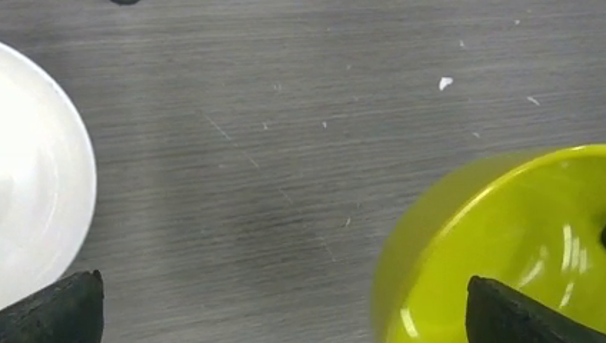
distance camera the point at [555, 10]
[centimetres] The depth is 40.9 centimetres.
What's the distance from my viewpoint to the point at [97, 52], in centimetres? About 31.3 centimetres from the camera.
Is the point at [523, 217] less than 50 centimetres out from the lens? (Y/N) Y.
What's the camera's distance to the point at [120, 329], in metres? The point at [120, 329] sits about 0.306 metres away.
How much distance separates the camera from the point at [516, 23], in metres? About 0.399 metres.
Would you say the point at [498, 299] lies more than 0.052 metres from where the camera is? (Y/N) Y.
